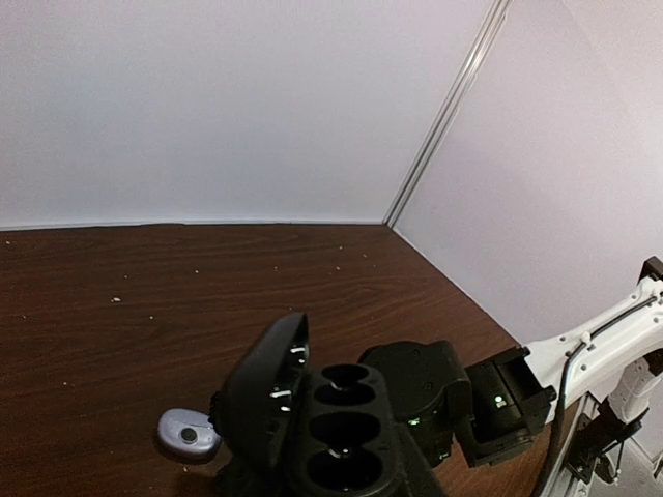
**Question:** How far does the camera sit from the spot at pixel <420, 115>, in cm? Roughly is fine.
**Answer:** 85 cm.

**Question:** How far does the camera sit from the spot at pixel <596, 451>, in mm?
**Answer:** 456 mm.

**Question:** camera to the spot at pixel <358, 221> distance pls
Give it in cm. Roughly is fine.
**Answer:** 95 cm.

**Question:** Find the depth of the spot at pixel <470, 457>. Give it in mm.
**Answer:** 225 mm.

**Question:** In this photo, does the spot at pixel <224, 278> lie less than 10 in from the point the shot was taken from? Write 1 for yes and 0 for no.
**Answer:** 0

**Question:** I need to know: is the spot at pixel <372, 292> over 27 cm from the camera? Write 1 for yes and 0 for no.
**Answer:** 1

